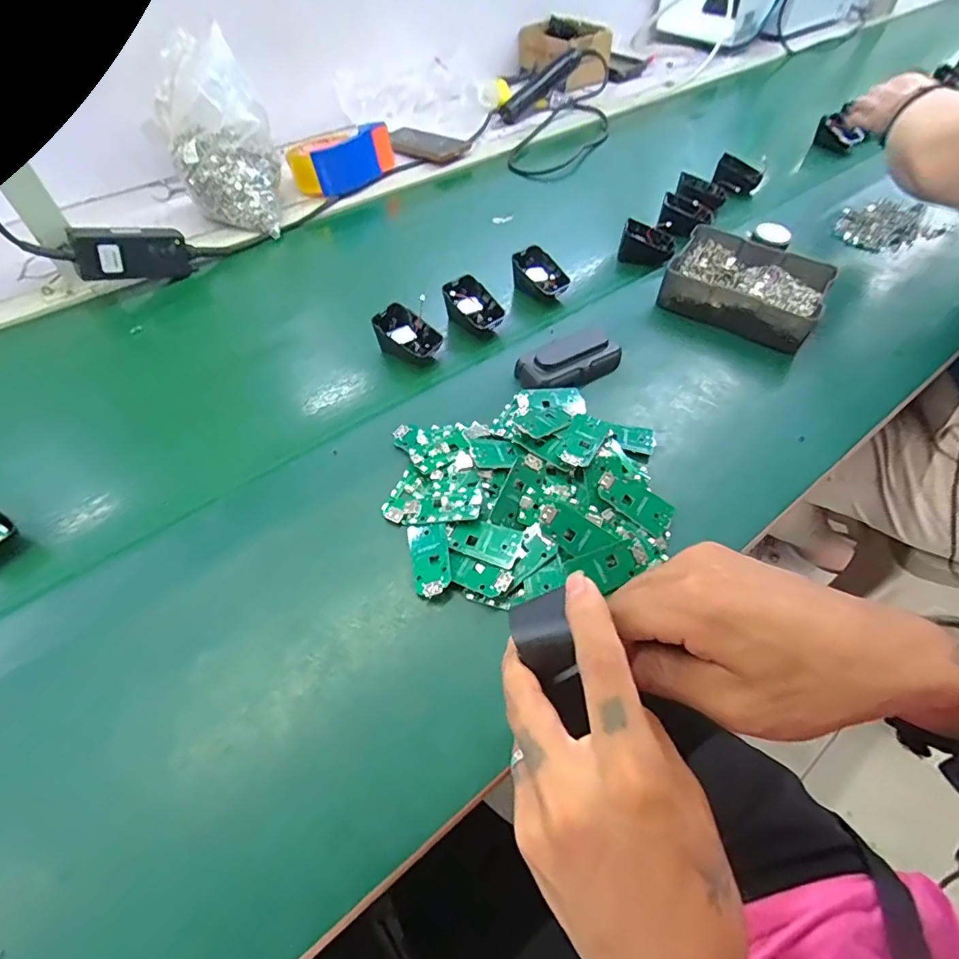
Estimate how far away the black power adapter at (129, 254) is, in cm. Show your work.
Edges: (72, 254), (191, 254)
Actual size: about 14.1 cm
Size in pixels = 191 - 72 = 119 px
Focal length: about 510 px
Depth = focal length * actual size / size in pixels = 510 * 14.1 / 119 = 60.4 cm
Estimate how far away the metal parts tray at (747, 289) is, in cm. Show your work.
Edges: (669, 262), (820, 317)
Actual size: about 18.1 cm
Size in pixels = sqrt((820 - 669)^2 + (317 - 262)^2) = 161 px
Depth = focal length * actual size / size in pixels = 510 * 18.1 / 161 = 57.3 cm
